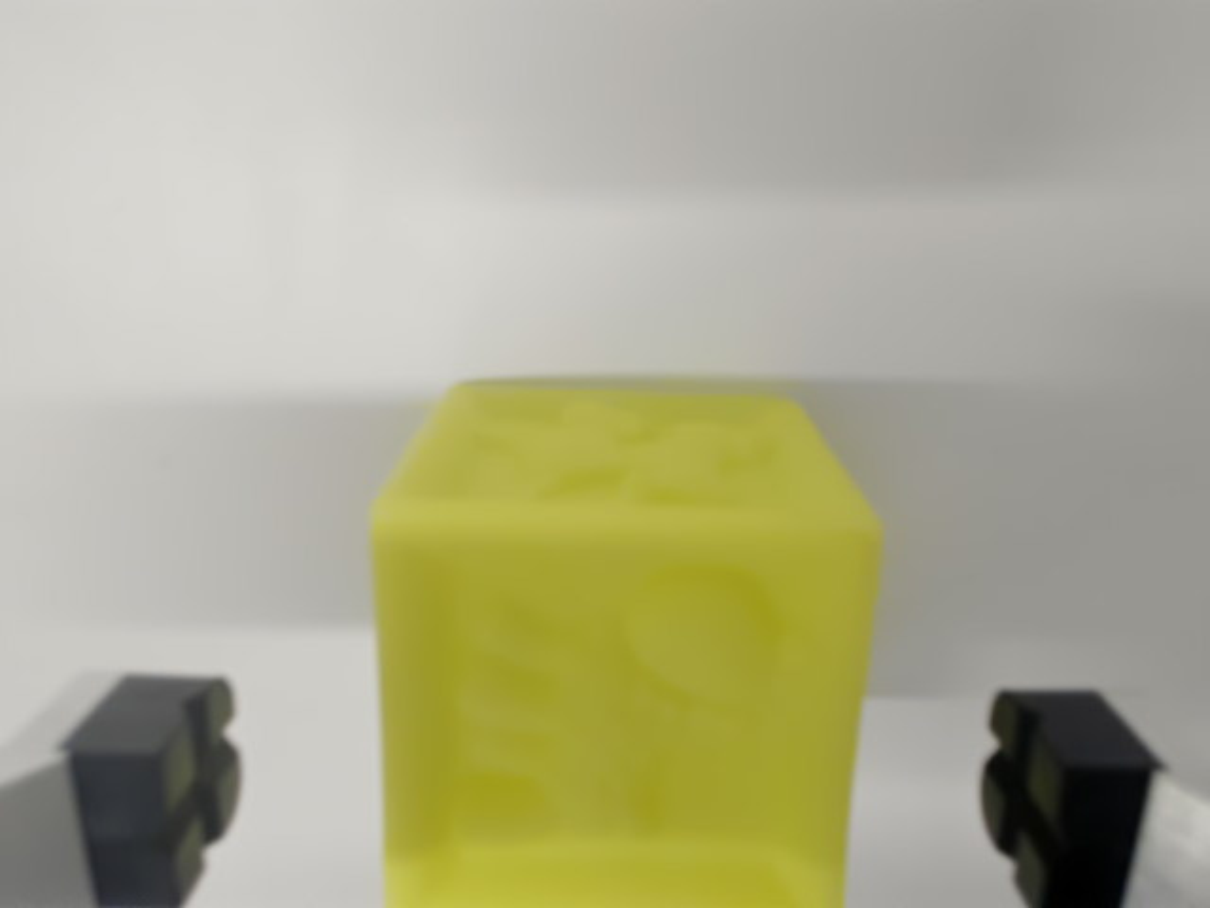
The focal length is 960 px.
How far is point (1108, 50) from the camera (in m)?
0.136
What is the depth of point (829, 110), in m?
0.138
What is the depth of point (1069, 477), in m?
0.153
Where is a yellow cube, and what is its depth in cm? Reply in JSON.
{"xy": [628, 577], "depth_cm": 10.6}
